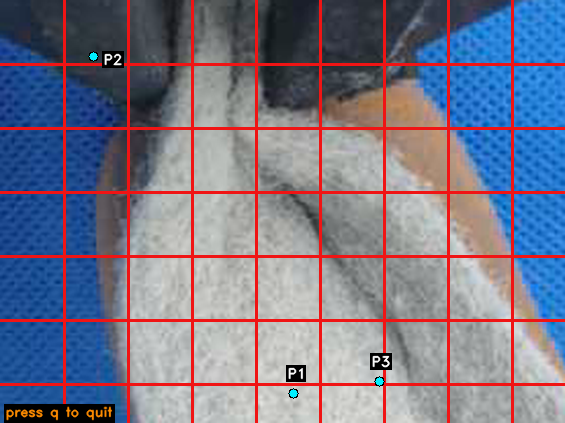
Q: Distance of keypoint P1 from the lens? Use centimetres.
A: ~15.5 cm
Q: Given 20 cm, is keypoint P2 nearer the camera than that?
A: Yes
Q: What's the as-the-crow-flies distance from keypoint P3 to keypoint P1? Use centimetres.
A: ~1.1 cm
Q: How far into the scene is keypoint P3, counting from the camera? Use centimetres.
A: ~15.8 cm
